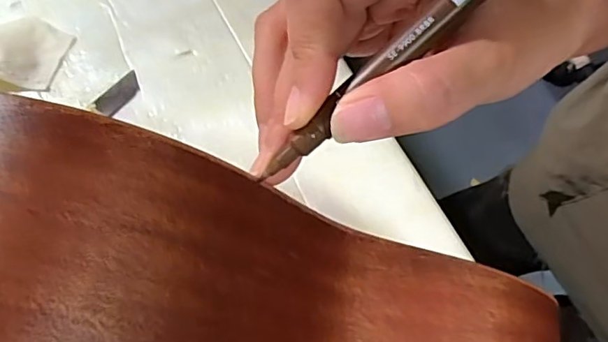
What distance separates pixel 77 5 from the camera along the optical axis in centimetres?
42.6

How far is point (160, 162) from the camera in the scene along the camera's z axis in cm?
14.5

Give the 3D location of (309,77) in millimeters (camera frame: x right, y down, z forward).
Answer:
(2, -27, 155)

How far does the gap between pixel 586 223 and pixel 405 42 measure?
0.426 meters

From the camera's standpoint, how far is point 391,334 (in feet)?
0.611

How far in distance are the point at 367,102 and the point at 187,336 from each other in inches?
3.13

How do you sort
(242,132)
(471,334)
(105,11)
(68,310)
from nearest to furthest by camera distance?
1. (68,310)
2. (471,334)
3. (242,132)
4. (105,11)

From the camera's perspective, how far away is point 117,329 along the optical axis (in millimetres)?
130

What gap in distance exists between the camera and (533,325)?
0.197 m

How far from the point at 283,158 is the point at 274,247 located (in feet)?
0.093

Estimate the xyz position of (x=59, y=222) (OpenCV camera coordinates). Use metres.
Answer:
(-0.059, 0.012, 0.130)

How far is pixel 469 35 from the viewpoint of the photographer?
16.0 centimetres

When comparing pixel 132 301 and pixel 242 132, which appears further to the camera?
pixel 242 132

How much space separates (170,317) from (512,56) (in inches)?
4.88

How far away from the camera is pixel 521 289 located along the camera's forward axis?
199 millimetres

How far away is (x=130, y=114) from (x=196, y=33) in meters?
0.085

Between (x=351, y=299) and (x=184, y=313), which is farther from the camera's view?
(x=351, y=299)

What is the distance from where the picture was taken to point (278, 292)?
0.546 feet

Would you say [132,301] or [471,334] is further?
[471,334]

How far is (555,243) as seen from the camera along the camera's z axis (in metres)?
0.554

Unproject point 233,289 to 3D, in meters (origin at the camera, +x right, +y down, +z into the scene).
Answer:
(-0.020, 0.033, 0.153)

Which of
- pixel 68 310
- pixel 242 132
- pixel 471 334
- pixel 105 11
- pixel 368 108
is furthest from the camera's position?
pixel 105 11

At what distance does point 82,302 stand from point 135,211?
0.083 ft
